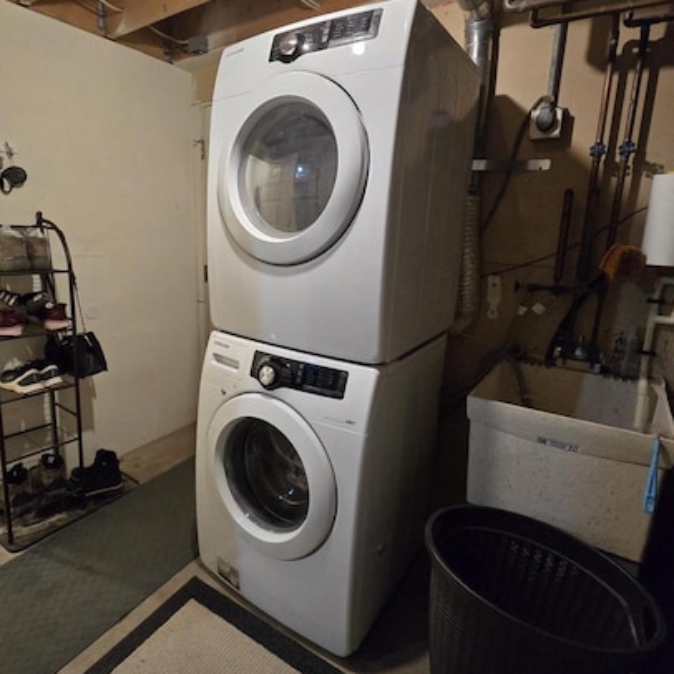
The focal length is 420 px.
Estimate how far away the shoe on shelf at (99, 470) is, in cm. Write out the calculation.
Opposite edges: (71, 473), (123, 473)
Actual size across the view ≈ 24.9 cm
Apparent size = 123 - 71 = 52 px
Depth = focal length · actual size / apparent size = 420 · 24.9 / 52 = 201.1 cm
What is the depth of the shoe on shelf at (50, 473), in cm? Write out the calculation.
Opposite edges: (47, 452), (47, 492)
Actual size across the view ≈ 18.9 cm
Apparent size = 492 - 452 = 40 px
Depth = focal length · actual size / apparent size = 420 · 18.9 / 40 = 198.4 cm
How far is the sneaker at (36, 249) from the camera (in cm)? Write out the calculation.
Opposite edges: (34, 227), (40, 270)
Actual size across the view ≈ 19.0 cm
Apparent size = √((40 - 34)² + (270 - 227)²) = 43 px
Depth = focal length · actual size / apparent size = 420 · 19.0 / 43 = 185.6 cm
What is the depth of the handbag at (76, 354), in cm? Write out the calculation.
Opposite edges: (44, 355), (105, 355)
Actual size across the view ≈ 27.8 cm
Apparent size = 105 - 44 = 61 px
Depth = focal length · actual size / apparent size = 420 · 27.8 / 61 = 191.4 cm
